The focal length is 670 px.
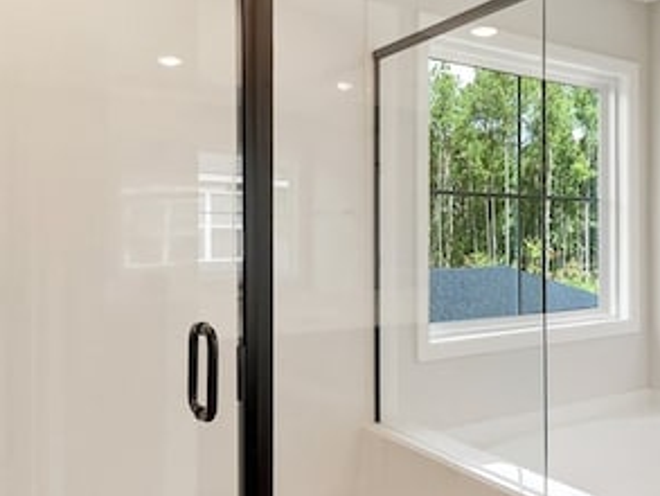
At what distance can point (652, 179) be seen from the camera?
300cm

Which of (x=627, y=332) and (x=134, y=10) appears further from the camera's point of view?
(x=627, y=332)

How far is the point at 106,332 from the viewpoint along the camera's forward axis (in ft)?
6.53

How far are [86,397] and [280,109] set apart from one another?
101 cm

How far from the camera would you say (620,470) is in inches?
104

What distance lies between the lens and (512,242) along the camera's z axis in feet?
7.76

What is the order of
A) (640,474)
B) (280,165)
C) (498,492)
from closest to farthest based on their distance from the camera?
(498,492) < (280,165) < (640,474)

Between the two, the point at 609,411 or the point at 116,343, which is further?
the point at 609,411

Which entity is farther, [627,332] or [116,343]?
[627,332]

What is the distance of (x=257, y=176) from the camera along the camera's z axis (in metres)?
1.56

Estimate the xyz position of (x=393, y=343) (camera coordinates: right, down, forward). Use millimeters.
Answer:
(239, 349, 2408)

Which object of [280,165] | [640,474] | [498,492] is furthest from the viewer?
[640,474]

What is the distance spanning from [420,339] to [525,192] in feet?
2.21

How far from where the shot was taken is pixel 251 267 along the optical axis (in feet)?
5.02

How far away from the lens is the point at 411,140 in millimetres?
2388

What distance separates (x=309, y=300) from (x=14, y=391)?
86 cm

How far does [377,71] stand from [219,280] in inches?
35.8

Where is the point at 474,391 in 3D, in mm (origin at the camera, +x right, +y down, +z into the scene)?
(535, 526, 2385)

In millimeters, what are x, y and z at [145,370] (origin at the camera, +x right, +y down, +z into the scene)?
(-521, 359, 2034)

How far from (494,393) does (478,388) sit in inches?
2.5

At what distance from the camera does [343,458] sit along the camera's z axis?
7.52 feet

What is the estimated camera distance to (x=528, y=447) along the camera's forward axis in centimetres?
204

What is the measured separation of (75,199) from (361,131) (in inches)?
36.7
